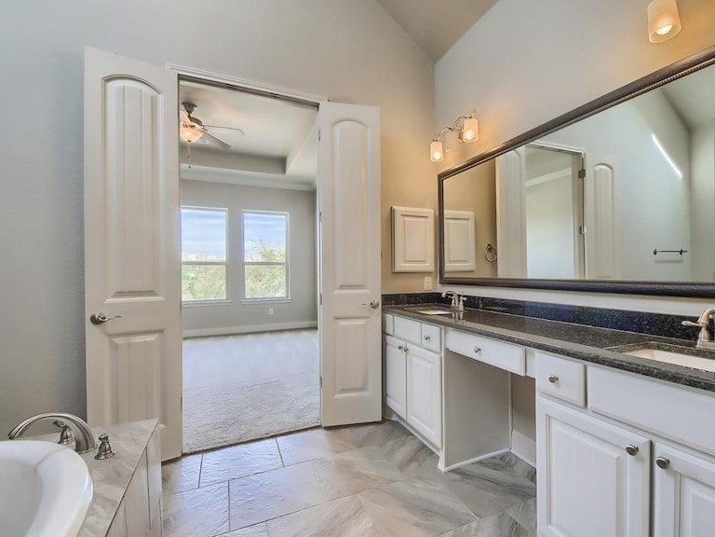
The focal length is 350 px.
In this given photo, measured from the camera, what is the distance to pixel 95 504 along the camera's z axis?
106cm

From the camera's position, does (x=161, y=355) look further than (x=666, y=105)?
Yes

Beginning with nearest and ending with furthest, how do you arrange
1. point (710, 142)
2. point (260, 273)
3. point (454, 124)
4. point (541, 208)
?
point (710, 142) → point (541, 208) → point (454, 124) → point (260, 273)

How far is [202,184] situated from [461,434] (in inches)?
234

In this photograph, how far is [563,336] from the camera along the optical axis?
1373mm

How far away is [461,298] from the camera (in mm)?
2475

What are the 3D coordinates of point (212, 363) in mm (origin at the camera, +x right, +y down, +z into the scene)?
(-1744, 1181, 4661)

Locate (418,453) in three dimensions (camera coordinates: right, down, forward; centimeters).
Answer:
(40, 116, 215)

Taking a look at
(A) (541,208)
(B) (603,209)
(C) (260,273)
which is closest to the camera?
(B) (603,209)

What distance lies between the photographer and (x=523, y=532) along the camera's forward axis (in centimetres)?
143

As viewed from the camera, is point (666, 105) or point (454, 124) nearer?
point (666, 105)

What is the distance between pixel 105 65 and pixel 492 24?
239 cm

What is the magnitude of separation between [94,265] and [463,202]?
234cm

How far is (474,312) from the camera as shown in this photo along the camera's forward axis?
7.54 ft

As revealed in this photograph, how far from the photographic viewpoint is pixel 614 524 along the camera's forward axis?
99cm

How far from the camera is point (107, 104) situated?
2.16 metres

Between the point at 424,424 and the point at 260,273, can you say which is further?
the point at 260,273

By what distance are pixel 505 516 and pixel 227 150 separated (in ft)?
18.4

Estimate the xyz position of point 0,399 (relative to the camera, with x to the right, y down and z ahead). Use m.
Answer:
(-1.88, 0.70, 2.18)

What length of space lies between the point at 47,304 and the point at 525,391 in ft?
9.20

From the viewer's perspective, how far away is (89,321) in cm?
212

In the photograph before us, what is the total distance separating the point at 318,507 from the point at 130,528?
835mm

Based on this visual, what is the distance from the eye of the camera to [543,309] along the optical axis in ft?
6.24
